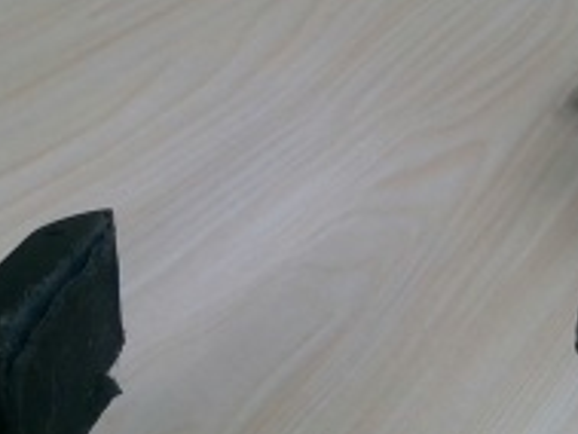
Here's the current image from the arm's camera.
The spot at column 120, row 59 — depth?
32.2 cm

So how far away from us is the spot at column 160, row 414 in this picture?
23.8 cm

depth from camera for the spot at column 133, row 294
26.0 cm

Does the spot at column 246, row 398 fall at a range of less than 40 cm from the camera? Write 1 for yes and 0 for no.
1

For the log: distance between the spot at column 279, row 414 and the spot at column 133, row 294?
7.3 cm

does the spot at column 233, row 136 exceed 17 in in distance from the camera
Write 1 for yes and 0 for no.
0

